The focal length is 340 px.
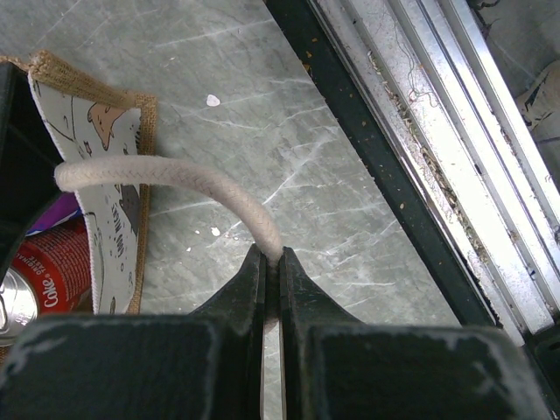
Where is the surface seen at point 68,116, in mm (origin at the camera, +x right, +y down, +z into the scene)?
(-99, -45, 159)

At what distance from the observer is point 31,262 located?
0.611 ft

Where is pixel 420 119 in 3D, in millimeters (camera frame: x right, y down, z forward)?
(110, -72, 265)

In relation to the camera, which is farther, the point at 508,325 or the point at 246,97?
the point at 508,325

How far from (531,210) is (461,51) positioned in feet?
0.46

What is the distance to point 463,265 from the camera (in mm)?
307

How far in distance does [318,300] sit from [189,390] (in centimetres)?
5.7

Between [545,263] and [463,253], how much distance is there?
0.233 ft

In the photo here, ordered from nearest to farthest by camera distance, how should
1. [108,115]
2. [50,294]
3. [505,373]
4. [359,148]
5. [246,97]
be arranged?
[505,373], [50,294], [108,115], [246,97], [359,148]

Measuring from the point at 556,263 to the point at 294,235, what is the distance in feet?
0.74

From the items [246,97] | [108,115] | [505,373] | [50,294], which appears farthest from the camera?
[246,97]

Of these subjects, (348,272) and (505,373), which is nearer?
(505,373)

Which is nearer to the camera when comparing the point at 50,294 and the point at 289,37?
the point at 50,294

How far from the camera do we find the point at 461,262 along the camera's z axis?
1.002ft

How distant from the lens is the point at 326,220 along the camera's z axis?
286 mm

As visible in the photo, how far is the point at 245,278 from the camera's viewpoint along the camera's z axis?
0.353 ft

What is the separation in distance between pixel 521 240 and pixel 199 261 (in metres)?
0.27

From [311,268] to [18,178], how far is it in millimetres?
214

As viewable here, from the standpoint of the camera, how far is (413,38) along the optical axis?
0.824 feet

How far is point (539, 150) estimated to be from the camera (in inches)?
11.00

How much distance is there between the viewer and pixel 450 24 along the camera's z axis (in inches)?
9.78

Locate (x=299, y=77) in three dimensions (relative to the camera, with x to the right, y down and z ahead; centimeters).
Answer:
(1.6, -10.3, 26.0)

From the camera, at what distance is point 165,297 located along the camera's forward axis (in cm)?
30.7
